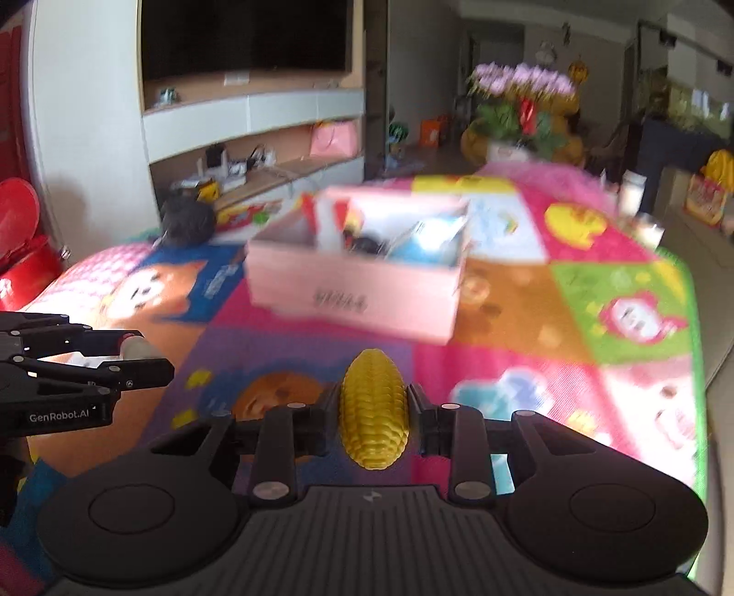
Please compute the straight-line distance between the surface at (325,286) and the surface at (304,183). Answer in centimeters. Close to 182.1 cm.
Which one is closer to the lens, the surface at (135,373) or the surface at (325,286), in this image? That's the surface at (135,373).
From this vantage point, how far off is the surface at (89,229), in centimeters? I'd say 90.1 cm.
What distance is the surface at (365,471) from the camera at, in centimeters? That's 19.8 cm.
Which is more close to camera, the surface at (404,113) or the surface at (303,278)? The surface at (303,278), by the look of it.
